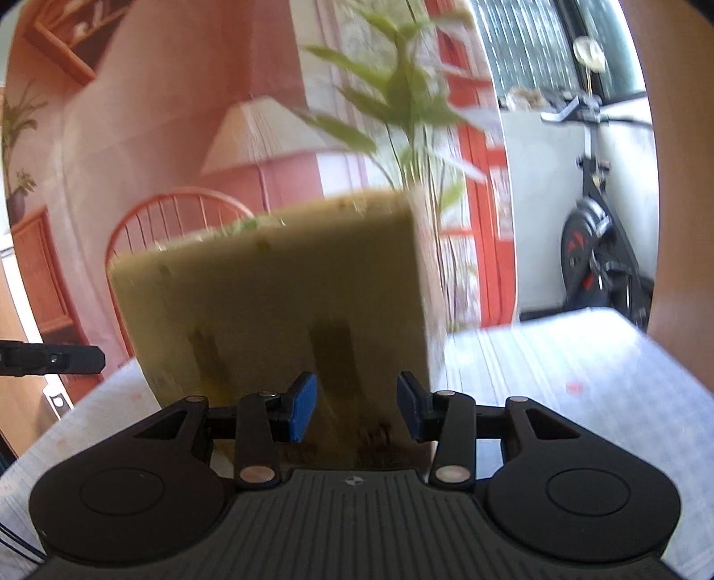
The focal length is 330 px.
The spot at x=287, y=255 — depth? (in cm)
About 20.1cm
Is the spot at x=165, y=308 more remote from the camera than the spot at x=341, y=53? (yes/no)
No
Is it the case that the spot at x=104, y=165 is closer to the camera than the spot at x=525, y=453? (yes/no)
No
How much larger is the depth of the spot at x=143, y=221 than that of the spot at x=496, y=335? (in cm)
About 11.2cm
